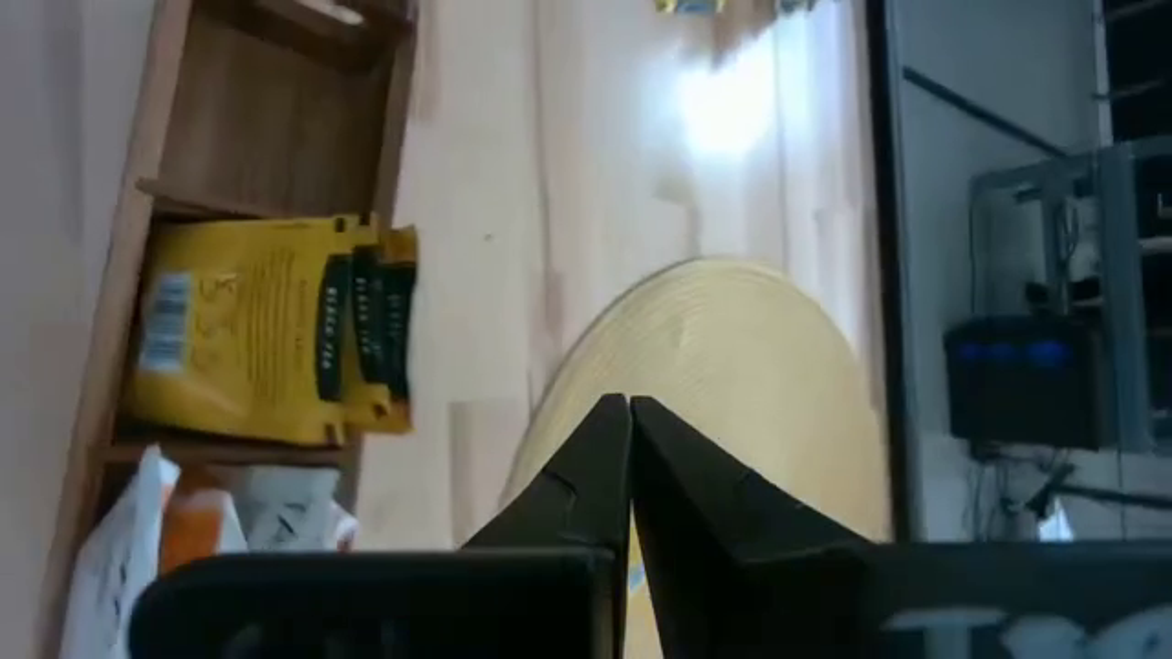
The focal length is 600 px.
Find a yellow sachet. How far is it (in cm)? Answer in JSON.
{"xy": [246, 277], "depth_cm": 19.1}
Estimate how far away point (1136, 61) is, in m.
3.68
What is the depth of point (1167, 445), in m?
2.21
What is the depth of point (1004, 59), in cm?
306.2
